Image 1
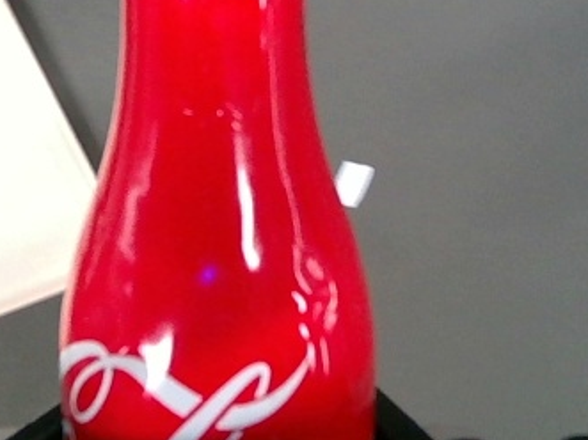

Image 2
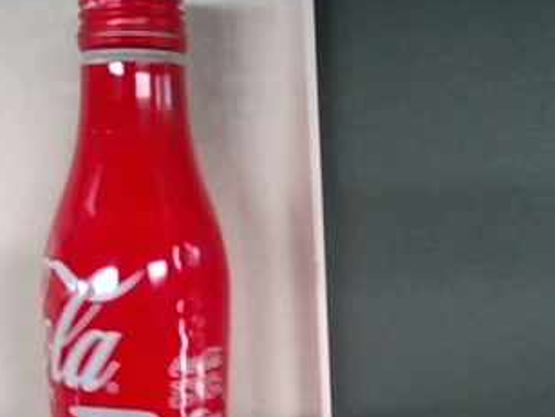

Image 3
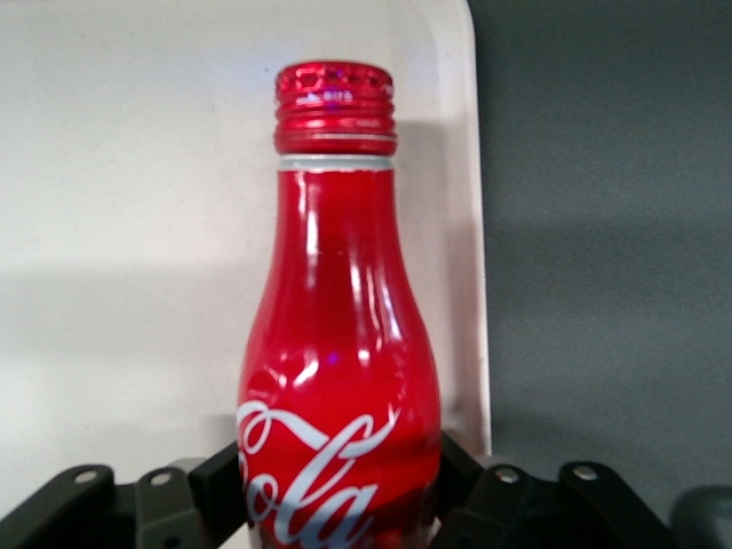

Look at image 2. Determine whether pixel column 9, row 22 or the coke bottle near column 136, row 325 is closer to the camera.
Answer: coke bottle near column 136, row 325
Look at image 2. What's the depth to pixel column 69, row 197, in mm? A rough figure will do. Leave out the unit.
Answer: 176
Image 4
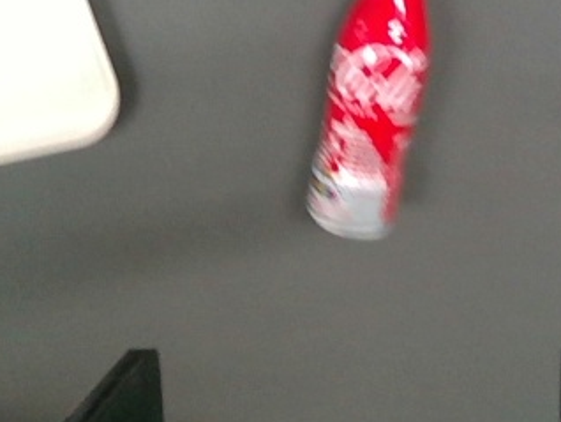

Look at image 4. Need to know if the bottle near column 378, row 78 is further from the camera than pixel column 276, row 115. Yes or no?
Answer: No
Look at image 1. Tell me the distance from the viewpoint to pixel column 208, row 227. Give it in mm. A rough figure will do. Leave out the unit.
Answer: 89
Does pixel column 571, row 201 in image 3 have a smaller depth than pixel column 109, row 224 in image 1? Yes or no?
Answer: No
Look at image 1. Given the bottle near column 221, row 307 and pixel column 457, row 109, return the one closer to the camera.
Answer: bottle near column 221, row 307
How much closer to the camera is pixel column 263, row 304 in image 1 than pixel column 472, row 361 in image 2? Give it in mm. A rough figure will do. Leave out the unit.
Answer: 149
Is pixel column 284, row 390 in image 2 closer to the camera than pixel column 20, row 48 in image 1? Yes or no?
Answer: Yes
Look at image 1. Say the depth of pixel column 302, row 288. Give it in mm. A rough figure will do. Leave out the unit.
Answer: 92
